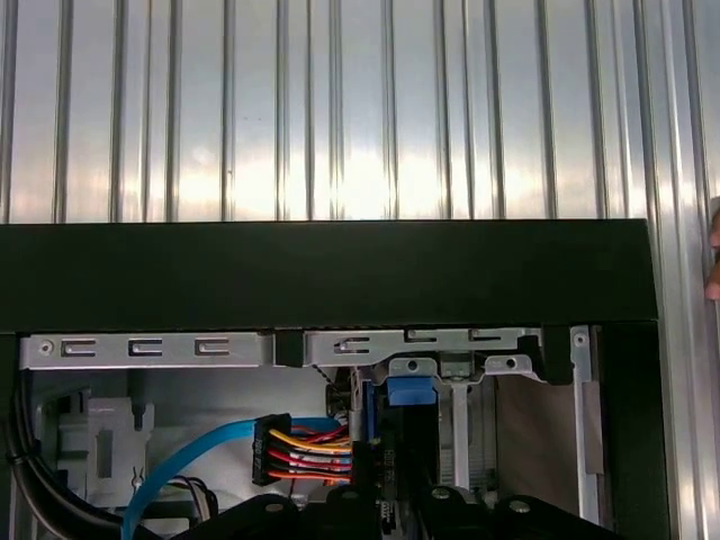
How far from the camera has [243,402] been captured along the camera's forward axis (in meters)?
0.310

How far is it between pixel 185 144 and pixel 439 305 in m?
0.258

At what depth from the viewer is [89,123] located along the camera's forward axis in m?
0.322

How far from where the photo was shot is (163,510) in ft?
0.966

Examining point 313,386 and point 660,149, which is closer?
point 313,386

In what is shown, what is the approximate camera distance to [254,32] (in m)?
0.332

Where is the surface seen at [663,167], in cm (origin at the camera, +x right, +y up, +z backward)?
(23.2, 8.3, -33.7)

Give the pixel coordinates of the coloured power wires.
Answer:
(305,449)

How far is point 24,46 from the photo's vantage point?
1.062 ft

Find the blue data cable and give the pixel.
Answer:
(186, 461)

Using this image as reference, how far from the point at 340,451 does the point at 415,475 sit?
0.136 ft

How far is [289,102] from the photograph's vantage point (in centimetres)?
33.0

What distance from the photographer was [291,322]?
14.6 cm

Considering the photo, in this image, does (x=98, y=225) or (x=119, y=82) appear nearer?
(x=98, y=225)

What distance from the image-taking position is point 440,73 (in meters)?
0.336

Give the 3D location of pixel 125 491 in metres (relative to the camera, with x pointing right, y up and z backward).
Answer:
(-0.132, -0.121, -0.247)

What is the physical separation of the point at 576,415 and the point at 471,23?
30.8 centimetres

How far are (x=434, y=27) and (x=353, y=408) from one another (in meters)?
0.298

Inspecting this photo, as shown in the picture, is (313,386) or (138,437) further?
(313,386)
